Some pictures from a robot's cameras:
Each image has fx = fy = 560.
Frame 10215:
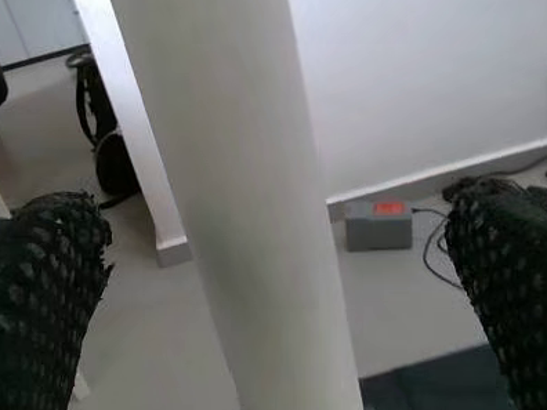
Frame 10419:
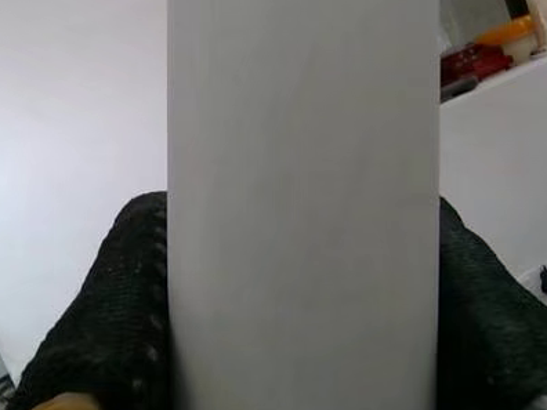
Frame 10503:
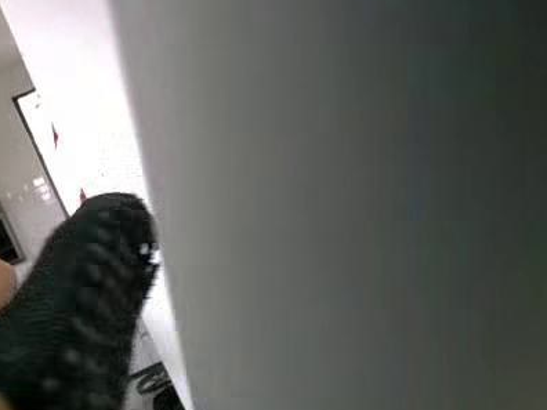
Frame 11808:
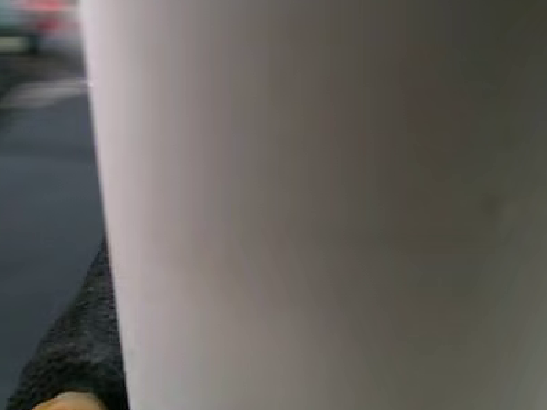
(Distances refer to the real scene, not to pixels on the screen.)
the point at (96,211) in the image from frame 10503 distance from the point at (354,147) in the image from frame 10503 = 54 mm
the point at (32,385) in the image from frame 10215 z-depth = 68 mm
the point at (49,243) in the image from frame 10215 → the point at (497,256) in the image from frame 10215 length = 66 mm
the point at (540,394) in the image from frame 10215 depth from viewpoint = 75 mm
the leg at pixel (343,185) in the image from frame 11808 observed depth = 51 mm
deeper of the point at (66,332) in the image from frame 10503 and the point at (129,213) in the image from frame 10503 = The point at (129,213) in the image from frame 10503
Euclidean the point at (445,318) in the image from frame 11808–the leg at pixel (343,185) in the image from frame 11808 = 15 mm
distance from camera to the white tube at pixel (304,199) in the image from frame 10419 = 57 mm
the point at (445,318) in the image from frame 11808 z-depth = 52 mm
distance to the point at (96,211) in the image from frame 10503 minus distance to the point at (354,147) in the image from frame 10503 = 42 mm
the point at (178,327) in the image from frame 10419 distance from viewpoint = 64 mm
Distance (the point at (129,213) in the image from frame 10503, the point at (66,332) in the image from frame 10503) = 27 mm
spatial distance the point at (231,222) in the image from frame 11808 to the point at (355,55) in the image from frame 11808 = 19 mm
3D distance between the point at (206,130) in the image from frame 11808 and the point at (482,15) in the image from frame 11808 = 25 mm
